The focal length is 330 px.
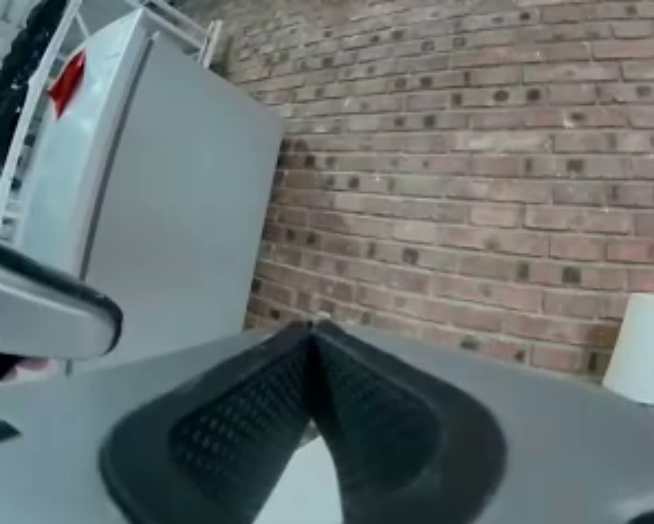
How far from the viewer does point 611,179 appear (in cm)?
59.4

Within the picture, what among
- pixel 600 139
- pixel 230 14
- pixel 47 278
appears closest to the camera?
pixel 47 278

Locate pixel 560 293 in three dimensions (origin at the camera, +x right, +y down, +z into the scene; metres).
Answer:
(0.493, 0.091, 0.656)

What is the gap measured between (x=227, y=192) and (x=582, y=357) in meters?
0.900

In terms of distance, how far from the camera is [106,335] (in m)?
0.142

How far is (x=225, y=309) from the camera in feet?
2.979

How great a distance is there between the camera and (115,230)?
1.923 feet

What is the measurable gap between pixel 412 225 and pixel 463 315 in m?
0.245

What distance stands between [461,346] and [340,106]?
741 mm

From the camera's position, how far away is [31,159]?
2.363 ft

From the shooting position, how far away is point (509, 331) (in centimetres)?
70.9

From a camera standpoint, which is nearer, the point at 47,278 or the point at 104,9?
the point at 47,278

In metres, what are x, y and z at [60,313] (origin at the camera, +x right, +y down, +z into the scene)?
(-0.110, 0.028, 0.121)

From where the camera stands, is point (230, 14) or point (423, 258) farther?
point (230, 14)

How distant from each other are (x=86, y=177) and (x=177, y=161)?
205 mm

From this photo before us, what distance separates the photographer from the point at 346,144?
0.926 m

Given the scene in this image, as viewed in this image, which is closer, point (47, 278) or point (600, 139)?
point (47, 278)

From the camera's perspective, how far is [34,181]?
0.669m

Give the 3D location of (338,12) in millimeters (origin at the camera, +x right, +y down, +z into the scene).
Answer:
(49, -872, 956)

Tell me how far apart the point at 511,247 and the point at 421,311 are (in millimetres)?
254

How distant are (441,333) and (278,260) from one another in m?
0.509

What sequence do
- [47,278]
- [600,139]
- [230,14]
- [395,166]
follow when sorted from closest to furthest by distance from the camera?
[47,278] → [600,139] → [395,166] → [230,14]

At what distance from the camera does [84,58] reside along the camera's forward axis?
583mm
